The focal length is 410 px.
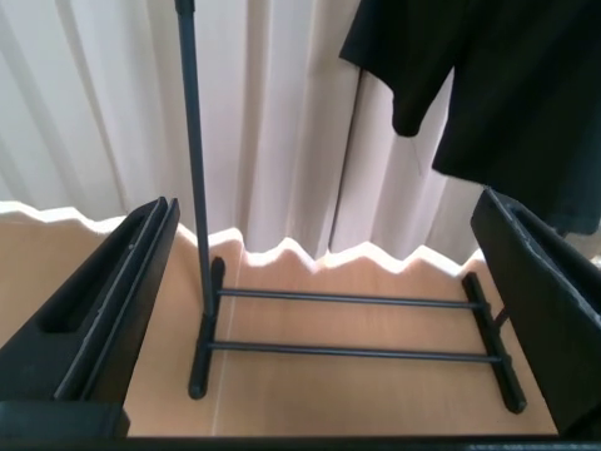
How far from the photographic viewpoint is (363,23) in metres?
0.788

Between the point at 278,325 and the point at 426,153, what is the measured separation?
0.609 metres

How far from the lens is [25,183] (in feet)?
4.154

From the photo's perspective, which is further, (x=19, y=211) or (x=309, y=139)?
(x=19, y=211)

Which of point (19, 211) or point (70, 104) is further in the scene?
point (19, 211)

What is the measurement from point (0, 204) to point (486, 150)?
1474 mm

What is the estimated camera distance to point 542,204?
0.492 meters

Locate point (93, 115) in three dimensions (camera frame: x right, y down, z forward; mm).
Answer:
(-548, -290, 1072)

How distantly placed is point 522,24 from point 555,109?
11.7cm

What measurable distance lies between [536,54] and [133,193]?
3.419 ft

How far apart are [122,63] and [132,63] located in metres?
0.024

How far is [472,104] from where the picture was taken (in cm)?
58.9

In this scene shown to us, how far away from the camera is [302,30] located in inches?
35.28

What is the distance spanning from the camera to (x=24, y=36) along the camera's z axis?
0.952m

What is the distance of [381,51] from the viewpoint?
81.6 centimetres

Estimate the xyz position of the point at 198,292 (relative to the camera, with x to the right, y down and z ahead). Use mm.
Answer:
(-295, 195, 1185)

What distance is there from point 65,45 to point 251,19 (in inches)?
18.03

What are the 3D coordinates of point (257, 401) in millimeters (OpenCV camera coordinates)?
(-101, 416, 960)

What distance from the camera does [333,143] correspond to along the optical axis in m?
1.061

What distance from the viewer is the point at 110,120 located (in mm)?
1050

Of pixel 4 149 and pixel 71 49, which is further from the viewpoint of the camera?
pixel 4 149
